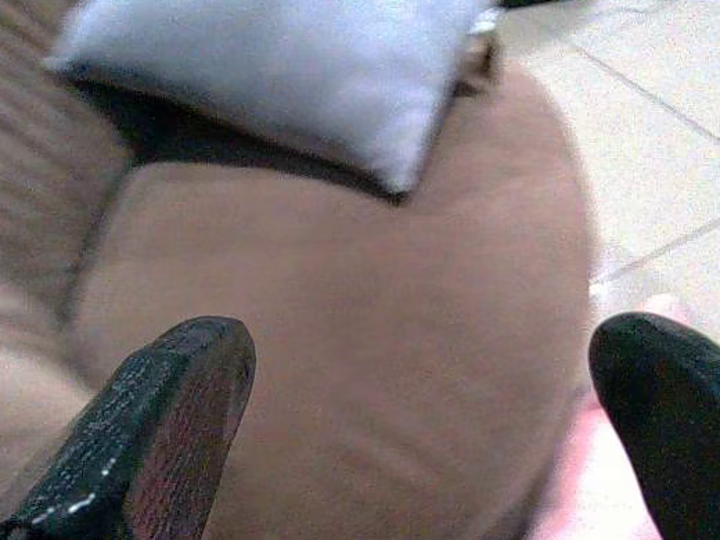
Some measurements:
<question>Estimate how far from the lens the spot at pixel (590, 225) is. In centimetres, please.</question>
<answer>~53.5 centimetres</answer>
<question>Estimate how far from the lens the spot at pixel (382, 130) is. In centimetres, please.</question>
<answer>~48.2 centimetres</answer>
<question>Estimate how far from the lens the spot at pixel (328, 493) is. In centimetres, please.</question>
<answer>~39.0 centimetres</answer>
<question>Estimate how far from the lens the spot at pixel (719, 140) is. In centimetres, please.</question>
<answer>~103.1 centimetres</answer>
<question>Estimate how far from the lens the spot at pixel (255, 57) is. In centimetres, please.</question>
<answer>~51.1 centimetres</answer>
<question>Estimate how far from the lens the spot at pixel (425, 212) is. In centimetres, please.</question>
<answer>~49.8 centimetres</answer>
